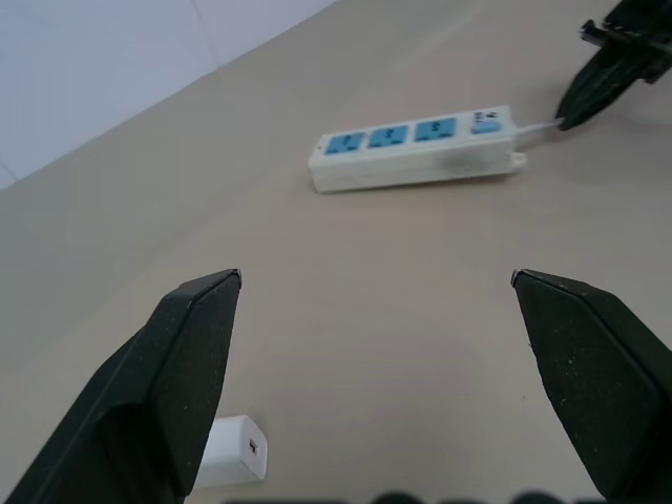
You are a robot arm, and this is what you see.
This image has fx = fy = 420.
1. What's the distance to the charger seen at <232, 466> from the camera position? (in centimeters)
Its depth is about 18.6 centimeters.
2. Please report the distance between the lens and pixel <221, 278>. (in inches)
Roughly 3.6 inches.
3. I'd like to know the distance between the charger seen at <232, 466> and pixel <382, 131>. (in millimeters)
Around 268 millimeters, point to point.
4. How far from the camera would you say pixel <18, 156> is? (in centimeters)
The camera is 49.5 centimeters from pixel <18, 156>.
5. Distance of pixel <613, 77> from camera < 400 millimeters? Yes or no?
Yes
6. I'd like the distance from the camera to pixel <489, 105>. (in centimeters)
The depth is 39.4 centimeters.
